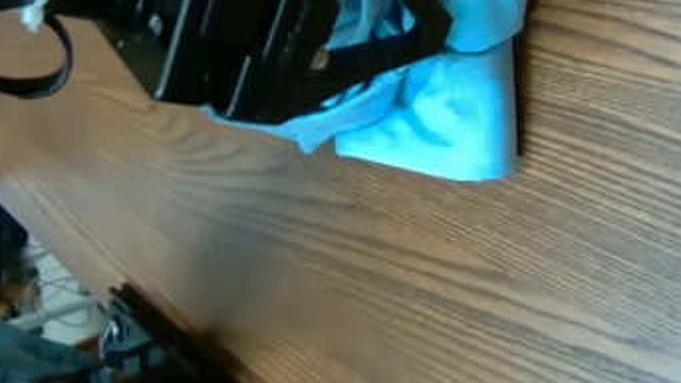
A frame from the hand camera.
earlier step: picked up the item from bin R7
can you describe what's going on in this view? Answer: a black gripper is over a folded light blue cloth on a wood-grain table. most of the table in view is bare. past the table's edge at the lower left there's some dark equipment, cables and what looks like blue-grey fabric.
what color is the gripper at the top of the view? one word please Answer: black
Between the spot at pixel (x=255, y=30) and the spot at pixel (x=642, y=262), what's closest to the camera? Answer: The spot at pixel (x=255, y=30)
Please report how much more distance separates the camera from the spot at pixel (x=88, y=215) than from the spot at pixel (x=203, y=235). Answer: 6.9 inches
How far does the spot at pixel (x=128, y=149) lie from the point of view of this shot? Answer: 24.2 inches
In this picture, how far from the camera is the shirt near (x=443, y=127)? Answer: 11.6 inches
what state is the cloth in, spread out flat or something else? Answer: folded and a bit bunched up
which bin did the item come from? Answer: it came from bin R7.
